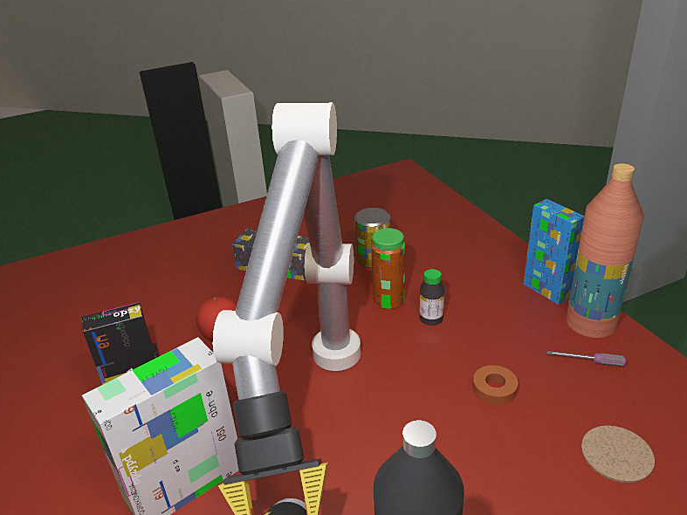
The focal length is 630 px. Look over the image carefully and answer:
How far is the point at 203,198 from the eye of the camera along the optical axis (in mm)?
2735

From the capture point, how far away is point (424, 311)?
45.45 inches

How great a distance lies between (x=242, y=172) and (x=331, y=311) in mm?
1708

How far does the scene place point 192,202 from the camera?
2.72m

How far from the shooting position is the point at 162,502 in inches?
33.32

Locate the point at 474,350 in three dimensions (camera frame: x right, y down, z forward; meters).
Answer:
(0.230, 0.163, 1.105)

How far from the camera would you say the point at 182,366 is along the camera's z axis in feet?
2.62

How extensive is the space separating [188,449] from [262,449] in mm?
161

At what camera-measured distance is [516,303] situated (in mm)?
1207

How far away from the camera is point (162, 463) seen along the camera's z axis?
0.82 m

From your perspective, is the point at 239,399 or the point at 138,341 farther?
the point at 138,341

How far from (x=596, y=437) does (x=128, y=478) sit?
2.164 feet

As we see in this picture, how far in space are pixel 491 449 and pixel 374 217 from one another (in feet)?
1.76

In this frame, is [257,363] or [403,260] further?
[403,260]

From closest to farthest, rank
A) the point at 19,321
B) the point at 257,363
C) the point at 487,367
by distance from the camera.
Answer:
1. the point at 257,363
2. the point at 487,367
3. the point at 19,321

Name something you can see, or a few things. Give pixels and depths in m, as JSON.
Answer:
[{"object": "can", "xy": [366, 230], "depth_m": 1.276}, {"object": "bottle", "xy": [431, 298], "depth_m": 1.132}, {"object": "jar", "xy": [388, 268], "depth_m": 1.153}, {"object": "box", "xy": [553, 250], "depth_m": 1.156}]

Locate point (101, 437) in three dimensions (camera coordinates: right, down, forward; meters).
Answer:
(-0.298, 0.222, 0.776)

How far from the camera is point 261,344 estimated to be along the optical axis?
0.73 metres
